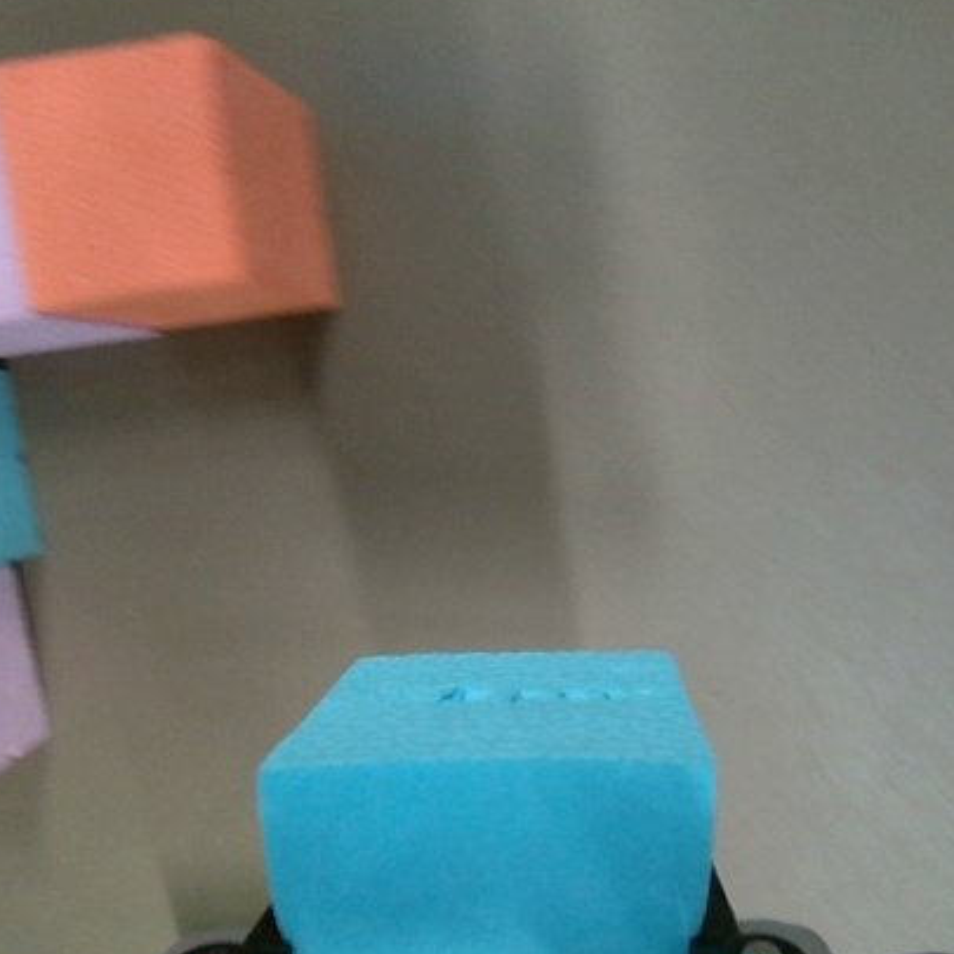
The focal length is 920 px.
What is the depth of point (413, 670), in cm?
16.5
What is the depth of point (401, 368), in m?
0.283
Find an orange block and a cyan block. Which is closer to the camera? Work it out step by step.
Orange block: at (159, 159), depth ≈ 21.9 cm
Cyan block: at (488, 823), depth ≈ 11.5 cm
Depths: 11.5 < 21.9
Answer: cyan block
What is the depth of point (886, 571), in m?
0.278
